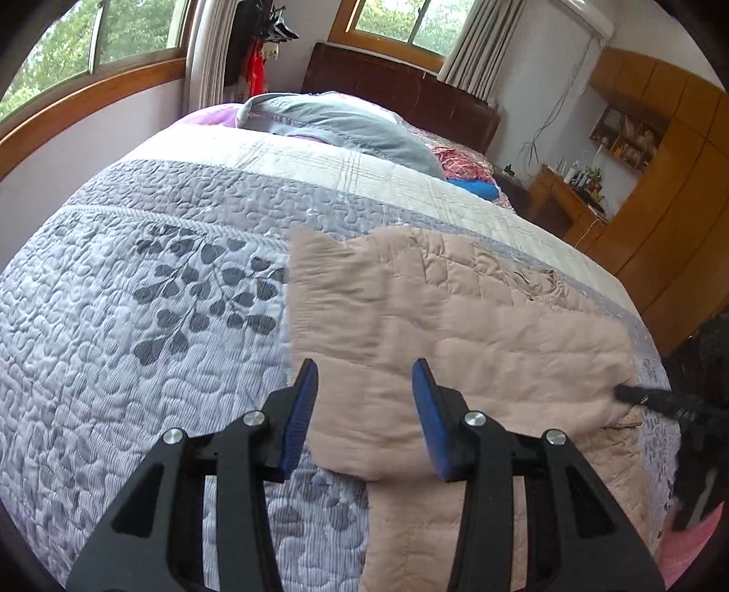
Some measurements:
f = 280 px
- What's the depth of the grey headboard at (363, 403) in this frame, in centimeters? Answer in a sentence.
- I can't see the grey headboard here.
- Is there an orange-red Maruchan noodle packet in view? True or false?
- False
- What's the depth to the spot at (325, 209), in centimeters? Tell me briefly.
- About 34.1 centimetres.
